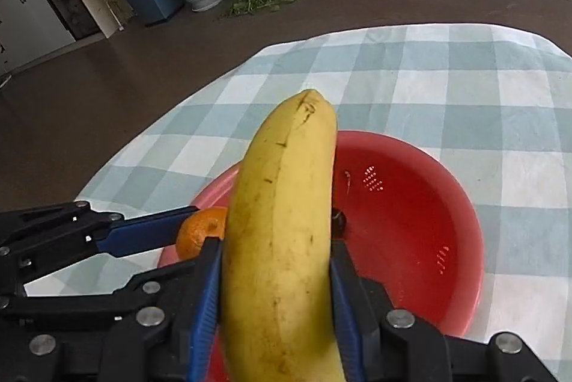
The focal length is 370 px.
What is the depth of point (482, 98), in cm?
29.8
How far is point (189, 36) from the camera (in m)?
2.034
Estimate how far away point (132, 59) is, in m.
2.163
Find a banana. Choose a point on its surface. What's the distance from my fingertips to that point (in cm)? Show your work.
Where the fingertips would meet: at (276, 257), depth ≈ 12.9 cm
Banana: at (282, 279), depth ≈ 9.5 cm
Ahead = object depth - fingertip depth = 9.5 - 12.9 = -3.4 cm
Right of the fingertips ≈ 0.1 cm
Down from the fingertips ≈ -0.3 cm
Total distance = sqrt(ahead^2 + right^2 + down^2) = sqrt((-3.4)^2 + 0.1^2 + (-0.3)^2) = 3.4 cm
